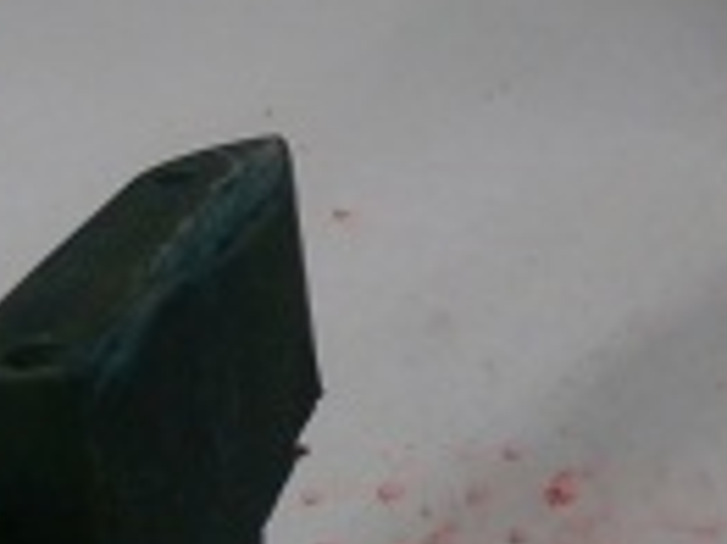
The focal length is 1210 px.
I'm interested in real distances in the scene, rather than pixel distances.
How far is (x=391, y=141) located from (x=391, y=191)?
0.045ft

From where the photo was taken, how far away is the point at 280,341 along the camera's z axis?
0.105m

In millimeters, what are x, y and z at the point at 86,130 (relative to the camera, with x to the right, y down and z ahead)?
(-55, -29, 270)

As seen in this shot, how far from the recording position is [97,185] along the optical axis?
257mm

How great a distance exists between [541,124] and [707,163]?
3.4 centimetres

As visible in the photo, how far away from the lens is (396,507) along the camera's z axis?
0.593 feet

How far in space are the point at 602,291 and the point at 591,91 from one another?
50mm

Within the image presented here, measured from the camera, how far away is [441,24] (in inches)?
10.03

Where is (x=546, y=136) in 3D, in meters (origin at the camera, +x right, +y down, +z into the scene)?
(0.034, -0.025, 0.222)

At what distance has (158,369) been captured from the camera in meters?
0.084

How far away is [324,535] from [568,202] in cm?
7.0

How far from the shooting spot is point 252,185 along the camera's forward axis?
4.00 inches

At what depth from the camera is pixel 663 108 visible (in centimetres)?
21.6

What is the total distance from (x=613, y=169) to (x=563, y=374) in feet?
0.145

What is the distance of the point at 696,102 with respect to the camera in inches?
8.43

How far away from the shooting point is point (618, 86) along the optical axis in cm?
22.4

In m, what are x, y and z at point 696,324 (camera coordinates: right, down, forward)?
(0.052, 0.008, 0.183)
